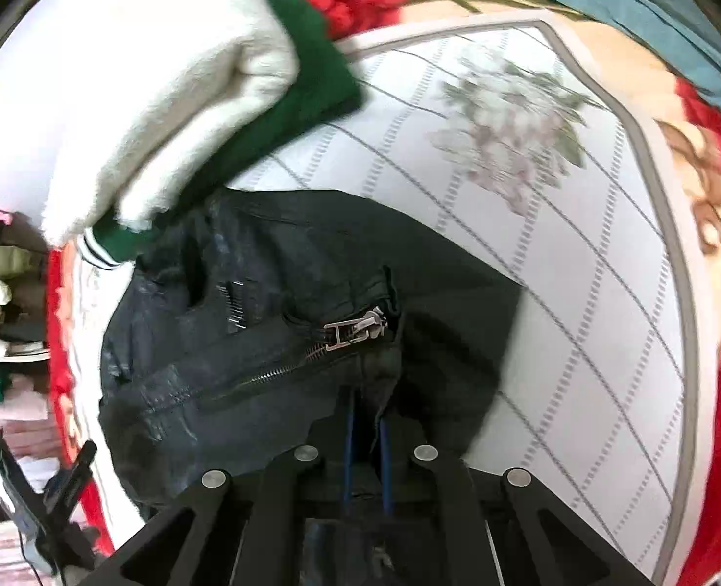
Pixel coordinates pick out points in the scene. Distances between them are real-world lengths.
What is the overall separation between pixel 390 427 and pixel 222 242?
5.66 inches

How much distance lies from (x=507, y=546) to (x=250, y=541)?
0.190 feet

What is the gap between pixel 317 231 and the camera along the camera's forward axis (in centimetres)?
15.1

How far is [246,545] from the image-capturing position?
42 mm

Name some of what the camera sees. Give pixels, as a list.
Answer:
- white quilted bed cover (587, 287)
- metal zipper (352, 333)
- black leather jacket (269, 345)
- blue quilt (661, 17)

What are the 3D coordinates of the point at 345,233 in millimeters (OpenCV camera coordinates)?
(-8, -29, 148)

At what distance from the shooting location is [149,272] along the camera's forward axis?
0.180 metres

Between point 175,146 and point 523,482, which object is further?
point 175,146

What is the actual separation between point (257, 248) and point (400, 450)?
128 mm

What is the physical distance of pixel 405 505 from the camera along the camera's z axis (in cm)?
5.9

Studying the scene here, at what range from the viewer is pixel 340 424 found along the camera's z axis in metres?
0.086

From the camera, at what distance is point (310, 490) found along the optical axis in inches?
2.50

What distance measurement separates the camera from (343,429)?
0.084 meters

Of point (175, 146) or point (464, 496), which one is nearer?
point (464, 496)

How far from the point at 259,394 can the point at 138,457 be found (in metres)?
0.139

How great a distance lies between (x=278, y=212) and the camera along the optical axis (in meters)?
0.161

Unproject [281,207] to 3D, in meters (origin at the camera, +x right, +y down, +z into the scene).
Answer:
(-0.044, -0.048, 0.161)

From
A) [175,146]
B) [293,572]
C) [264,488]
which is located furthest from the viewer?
[175,146]
